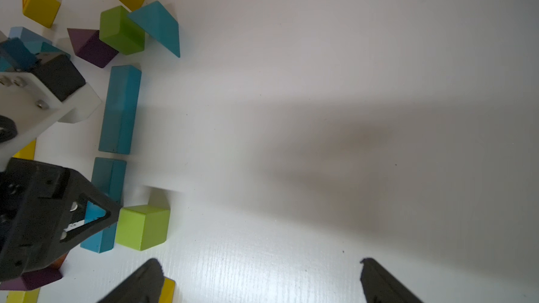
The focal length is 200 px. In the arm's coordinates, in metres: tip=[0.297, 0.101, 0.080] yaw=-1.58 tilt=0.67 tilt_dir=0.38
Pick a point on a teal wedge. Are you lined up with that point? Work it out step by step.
Teal wedge: pixel (159, 25)
Where the gripper would land, going straight down: (282, 238)
Gap right in the picture ~ -0.113 m
Gap up in the picture ~ 0.181 m
Picture right, in the arm's axes = (cos(yaw), sin(yaw)) = (cos(-1.58), sin(-1.58)) = (-0.009, -1.000)
Picture up, in the arm's axes = (-sin(yaw), cos(yaw)) = (1.000, -0.009)
Move = gap right * picture right + gap up * picture up = -0.113 * (-0.009, -1.000) + 0.181 * (1.000, -0.009) = (0.182, 0.111) m
Target = tip + move = (0.297, 0.101) + (0.182, 0.111) = (0.479, 0.212) m
Length of the move = sqrt(0.182**2 + 0.111**2) = 0.213 m
Lined up (within 0.02 m)? 0.213 >= 0.02, so no
